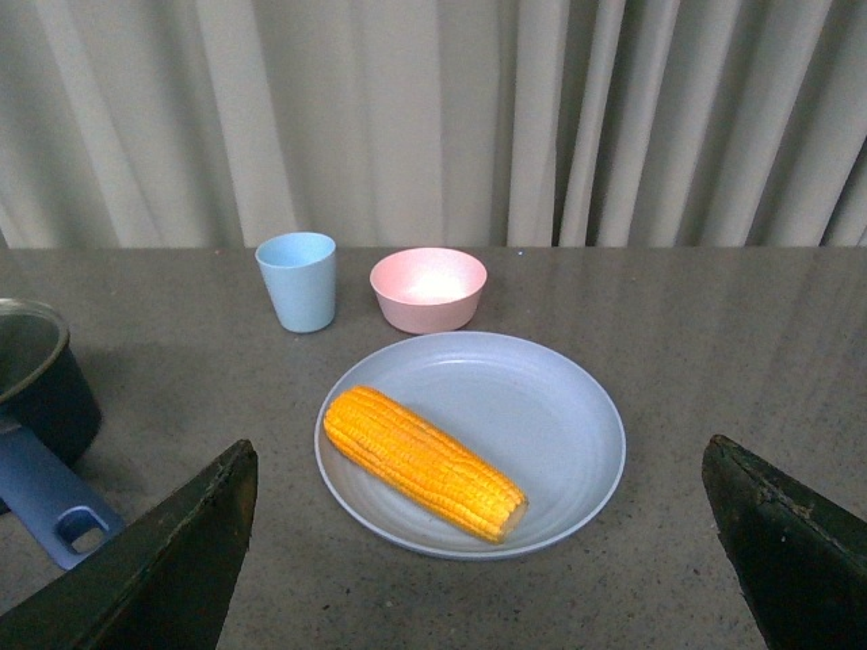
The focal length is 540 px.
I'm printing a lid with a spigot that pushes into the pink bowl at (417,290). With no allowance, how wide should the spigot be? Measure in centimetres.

11.0 centimeters

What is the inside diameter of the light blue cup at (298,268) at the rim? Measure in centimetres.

6.7 centimeters

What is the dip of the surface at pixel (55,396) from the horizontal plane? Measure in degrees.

84 degrees

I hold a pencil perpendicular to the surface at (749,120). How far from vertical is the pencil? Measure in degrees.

86 degrees

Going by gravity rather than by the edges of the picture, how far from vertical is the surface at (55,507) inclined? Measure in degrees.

79 degrees

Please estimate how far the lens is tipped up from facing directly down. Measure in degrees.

57 degrees

